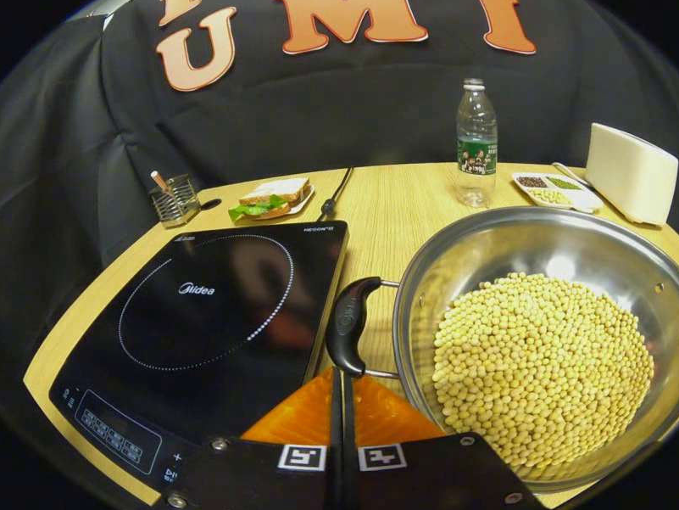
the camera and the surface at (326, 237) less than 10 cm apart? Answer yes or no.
No.
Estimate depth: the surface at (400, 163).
63.9 cm.
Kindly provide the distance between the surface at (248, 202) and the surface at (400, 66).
49.4 cm.
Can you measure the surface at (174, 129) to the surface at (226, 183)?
27.2 cm.
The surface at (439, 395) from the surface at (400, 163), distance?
62.1 cm.
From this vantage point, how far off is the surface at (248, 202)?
40.6 cm.
